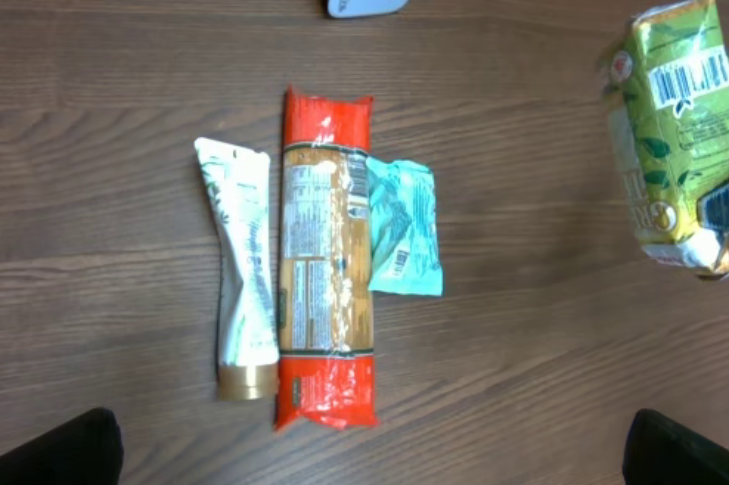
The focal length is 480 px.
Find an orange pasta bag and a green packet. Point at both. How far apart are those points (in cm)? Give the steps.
Orange pasta bag: at (325, 299), depth ≈ 40.6 cm
Green packet: at (679, 111), depth ≈ 24.6 cm
Difference in the image plane ≈ 22.5 cm
Depth difference = 40.6 - 24.6 = 16.0 cm
Straight-line distance = √(difference in the image plane² + depth difference²) = √(22.5² + 16.0²) = 27.6 cm
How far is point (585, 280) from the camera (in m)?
0.53
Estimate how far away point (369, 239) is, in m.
0.44
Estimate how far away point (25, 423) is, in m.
0.36
